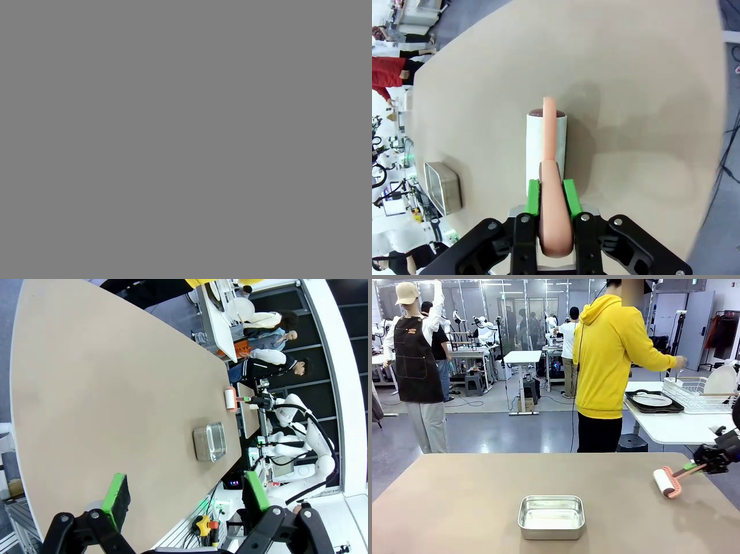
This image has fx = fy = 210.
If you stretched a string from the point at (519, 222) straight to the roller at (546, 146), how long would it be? 7.7 cm
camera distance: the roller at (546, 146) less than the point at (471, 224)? yes
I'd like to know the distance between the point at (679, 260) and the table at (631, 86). 16.8 cm
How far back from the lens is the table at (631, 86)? 19.7 cm
